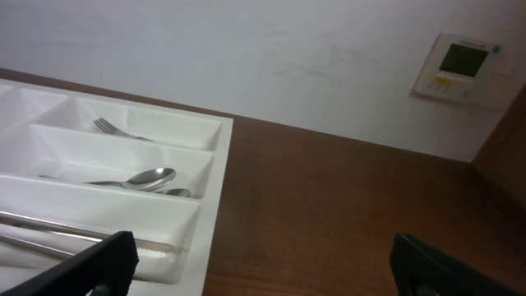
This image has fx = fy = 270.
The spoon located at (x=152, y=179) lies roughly 27.9 cm from the fingertips.
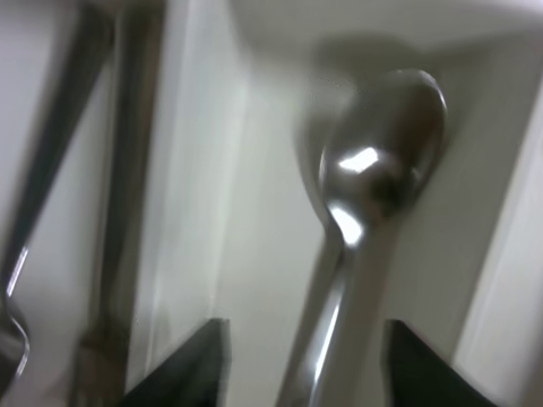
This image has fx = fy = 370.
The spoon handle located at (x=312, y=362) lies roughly 8.5 cm from the fingertips.
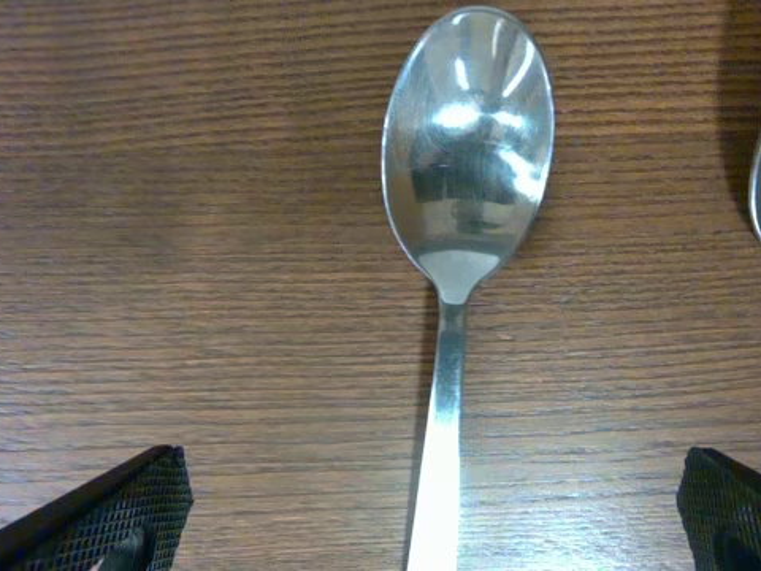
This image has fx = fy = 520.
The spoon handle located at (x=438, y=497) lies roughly 6.0 cm from the fingertips.
